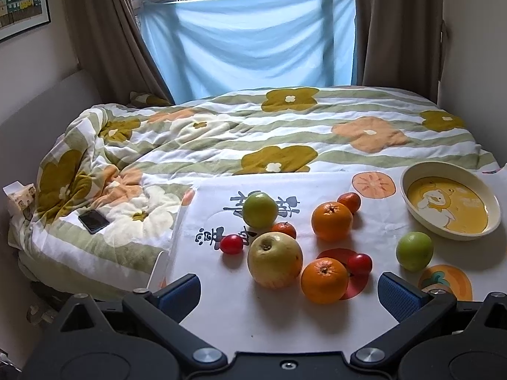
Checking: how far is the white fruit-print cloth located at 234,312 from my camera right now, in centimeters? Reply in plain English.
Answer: Seen from the camera, the white fruit-print cloth located at 234,312 lies at a depth of 33.1 centimeters.
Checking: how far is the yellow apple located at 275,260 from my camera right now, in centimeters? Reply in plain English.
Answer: Seen from the camera, the yellow apple located at 275,260 lies at a depth of 32.4 centimeters.
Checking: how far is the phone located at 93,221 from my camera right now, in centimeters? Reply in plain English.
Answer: Seen from the camera, the phone located at 93,221 lies at a depth of 74.8 centimeters.
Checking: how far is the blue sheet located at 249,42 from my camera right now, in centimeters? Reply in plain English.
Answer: Seen from the camera, the blue sheet located at 249,42 lies at a depth of 142.0 centimeters.
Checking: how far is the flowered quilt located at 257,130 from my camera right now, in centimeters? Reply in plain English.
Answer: Seen from the camera, the flowered quilt located at 257,130 lies at a depth of 108.9 centimeters.
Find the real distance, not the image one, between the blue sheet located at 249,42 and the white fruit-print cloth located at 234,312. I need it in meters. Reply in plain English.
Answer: Measured in 3D, the distance from the blue sheet located at 249,42 to the white fruit-print cloth located at 234,312 is 1.596 meters.
